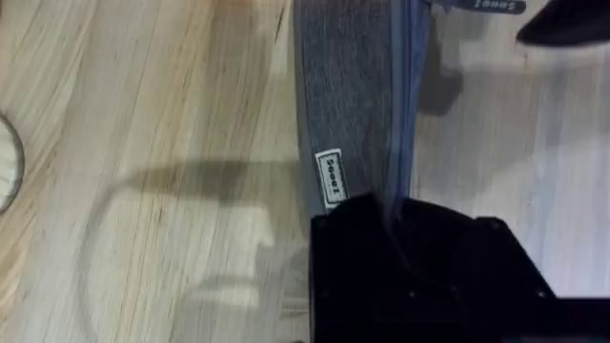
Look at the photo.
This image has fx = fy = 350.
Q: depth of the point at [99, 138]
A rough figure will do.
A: 25 cm
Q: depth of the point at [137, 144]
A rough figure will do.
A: 26 cm
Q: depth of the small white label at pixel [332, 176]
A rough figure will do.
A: 22 cm
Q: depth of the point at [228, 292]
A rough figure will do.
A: 25 cm
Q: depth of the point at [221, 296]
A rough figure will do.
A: 25 cm
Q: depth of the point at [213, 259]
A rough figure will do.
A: 26 cm
